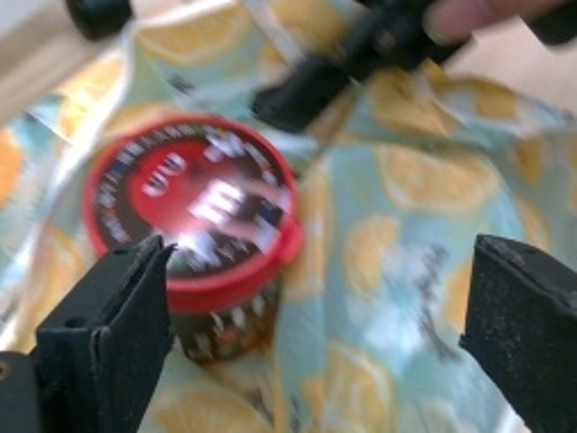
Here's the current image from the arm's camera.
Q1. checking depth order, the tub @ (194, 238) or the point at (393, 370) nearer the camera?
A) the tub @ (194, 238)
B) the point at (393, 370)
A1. A) the tub @ (194, 238)

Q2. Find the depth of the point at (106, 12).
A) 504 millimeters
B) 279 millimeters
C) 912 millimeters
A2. B) 279 millimeters

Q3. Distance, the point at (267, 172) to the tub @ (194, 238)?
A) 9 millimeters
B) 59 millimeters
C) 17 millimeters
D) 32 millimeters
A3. D) 32 millimeters

